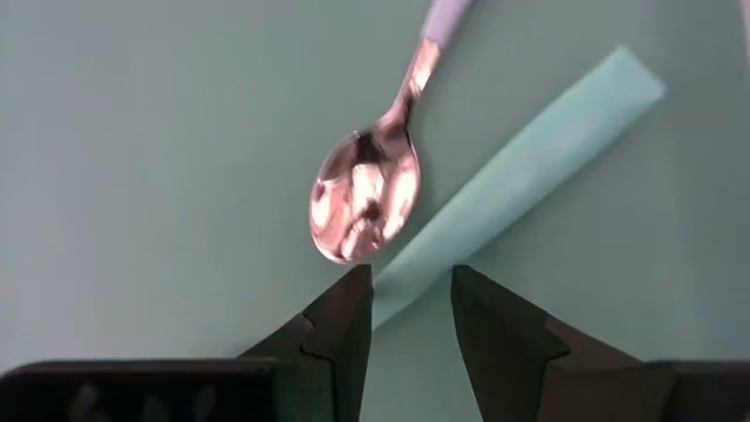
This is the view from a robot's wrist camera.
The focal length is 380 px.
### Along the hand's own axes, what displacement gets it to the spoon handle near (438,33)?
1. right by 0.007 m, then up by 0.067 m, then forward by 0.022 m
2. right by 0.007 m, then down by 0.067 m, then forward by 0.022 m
1

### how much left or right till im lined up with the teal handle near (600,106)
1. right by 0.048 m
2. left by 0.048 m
1

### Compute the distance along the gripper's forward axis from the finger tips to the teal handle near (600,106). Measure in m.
0.007 m

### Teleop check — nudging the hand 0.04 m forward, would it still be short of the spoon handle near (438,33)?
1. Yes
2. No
2

